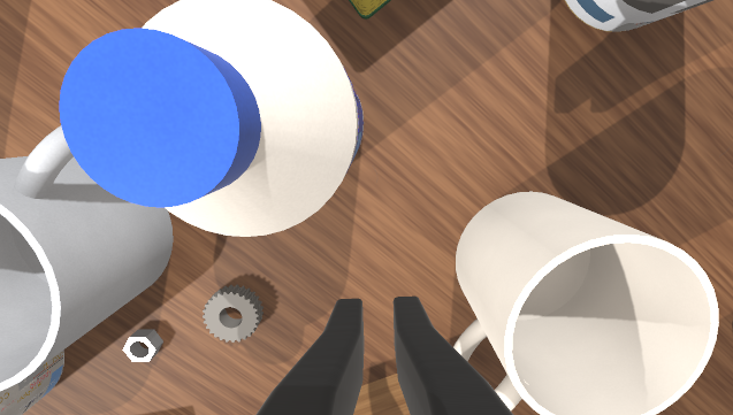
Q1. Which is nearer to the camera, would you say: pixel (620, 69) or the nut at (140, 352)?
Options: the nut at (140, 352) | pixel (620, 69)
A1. pixel (620, 69)

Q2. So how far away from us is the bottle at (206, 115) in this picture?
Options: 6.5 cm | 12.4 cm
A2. 6.5 cm

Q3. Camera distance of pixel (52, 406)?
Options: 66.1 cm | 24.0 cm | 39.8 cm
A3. 24.0 cm

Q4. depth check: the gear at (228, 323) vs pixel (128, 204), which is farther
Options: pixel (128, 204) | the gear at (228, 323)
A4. the gear at (228, 323)

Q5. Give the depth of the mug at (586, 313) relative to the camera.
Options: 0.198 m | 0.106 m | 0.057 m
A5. 0.198 m

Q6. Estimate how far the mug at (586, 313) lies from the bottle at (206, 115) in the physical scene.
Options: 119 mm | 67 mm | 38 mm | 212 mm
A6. 212 mm

